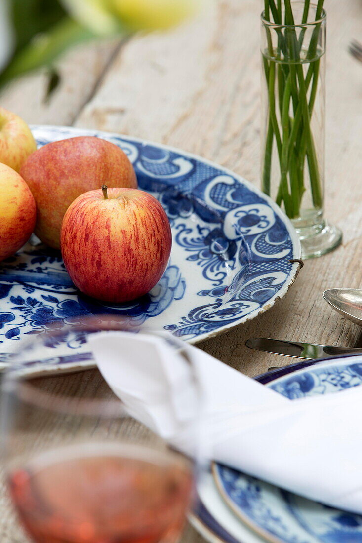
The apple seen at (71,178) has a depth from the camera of 72.7 cm.
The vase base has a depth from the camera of 76.5 cm.
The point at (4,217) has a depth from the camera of 70.0 cm.
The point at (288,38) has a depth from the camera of 69.6 cm.
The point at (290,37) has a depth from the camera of 69.5 cm.
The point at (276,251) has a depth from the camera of 69.0 cm.
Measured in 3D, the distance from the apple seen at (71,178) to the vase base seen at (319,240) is 20.3 cm.
